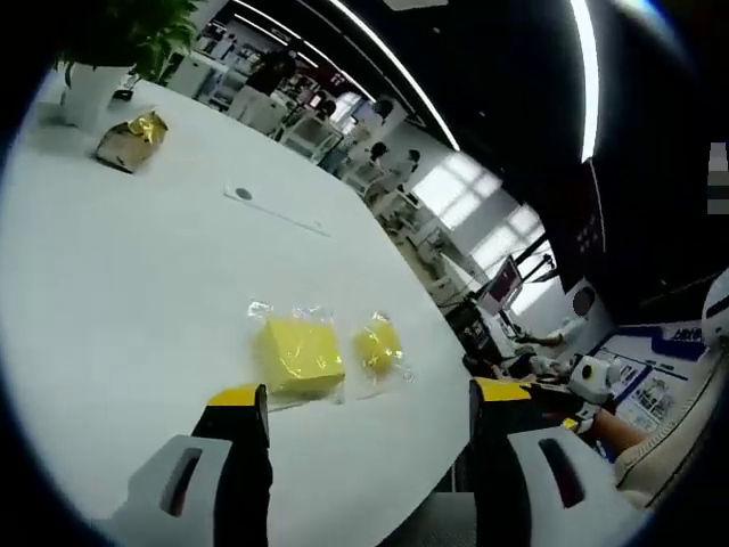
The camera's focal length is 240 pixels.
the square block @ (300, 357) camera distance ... 0.23 metres.
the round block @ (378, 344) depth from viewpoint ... 0.36 metres.
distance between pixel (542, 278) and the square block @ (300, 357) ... 1.85 metres.
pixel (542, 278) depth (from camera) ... 1.48 metres.
